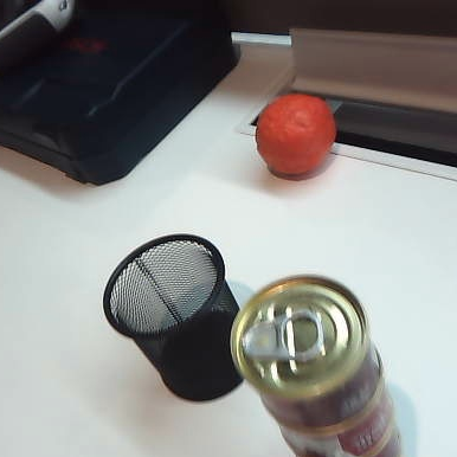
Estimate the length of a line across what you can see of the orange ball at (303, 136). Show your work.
Real size ~ 7.5 cm
Endpoints: (255, 136), (336, 136)
Apparent size = 336 - 255 = 81 px
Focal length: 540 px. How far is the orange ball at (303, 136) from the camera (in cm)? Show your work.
Distance = focal length * real size / apparent size = 540 * 7.5 / 81 = 50.0 cm
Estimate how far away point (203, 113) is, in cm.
67.2
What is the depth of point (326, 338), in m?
0.206
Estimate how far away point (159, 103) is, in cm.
64.1
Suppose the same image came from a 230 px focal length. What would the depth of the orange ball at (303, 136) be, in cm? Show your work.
Distance = focal length * real size / apparent size = 230 * 7.5 / 81 = 21.3 cm
